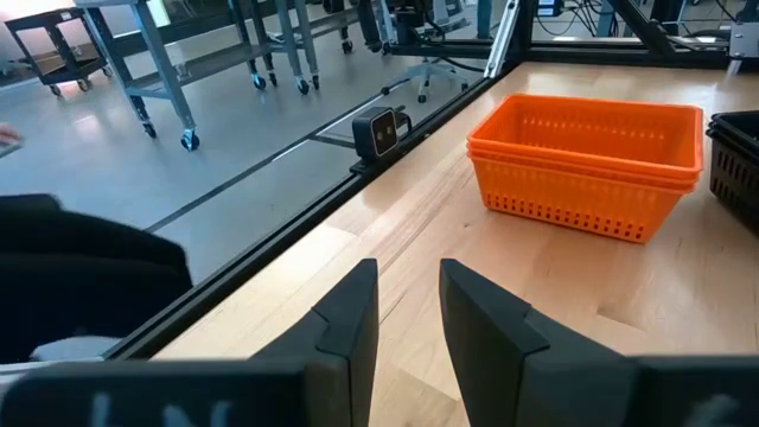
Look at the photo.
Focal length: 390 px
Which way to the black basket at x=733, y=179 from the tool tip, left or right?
Hmm, right.
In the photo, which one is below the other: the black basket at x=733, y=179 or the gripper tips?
The gripper tips appear below the black basket at x=733, y=179 in the photo.
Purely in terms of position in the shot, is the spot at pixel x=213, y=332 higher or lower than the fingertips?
In the shot, the spot at pixel x=213, y=332 appears lower than the fingertips.
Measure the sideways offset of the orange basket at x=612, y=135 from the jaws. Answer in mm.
Roughly 200 mm to the right for the orange basket at x=612, y=135.
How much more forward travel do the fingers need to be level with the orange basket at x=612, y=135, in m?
0.25 m forward.
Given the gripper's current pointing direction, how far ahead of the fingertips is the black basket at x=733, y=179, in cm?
19 cm ahead.
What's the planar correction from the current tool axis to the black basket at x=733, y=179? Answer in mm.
To center the black basket at x=733, y=179 on the tool axis, the gripper moves 263 mm to the right and 21 mm down.
